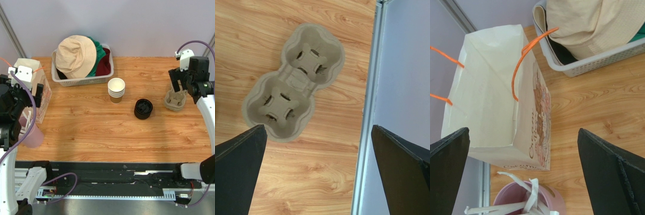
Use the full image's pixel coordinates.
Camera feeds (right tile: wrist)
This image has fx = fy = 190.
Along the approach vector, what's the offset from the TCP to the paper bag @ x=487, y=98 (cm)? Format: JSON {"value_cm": 20.6}
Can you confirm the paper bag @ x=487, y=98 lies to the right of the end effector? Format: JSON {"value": false}
